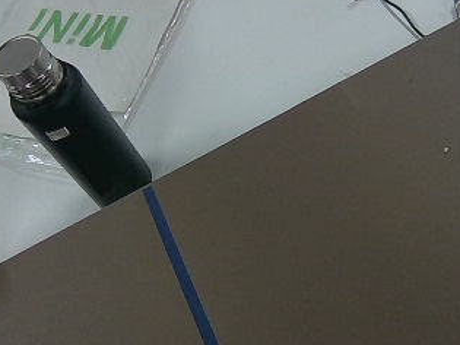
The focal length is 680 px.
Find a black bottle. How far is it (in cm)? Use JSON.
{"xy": [53, 101], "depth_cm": 60.3}
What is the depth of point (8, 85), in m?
0.59
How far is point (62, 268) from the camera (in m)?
0.61
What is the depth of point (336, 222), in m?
0.57
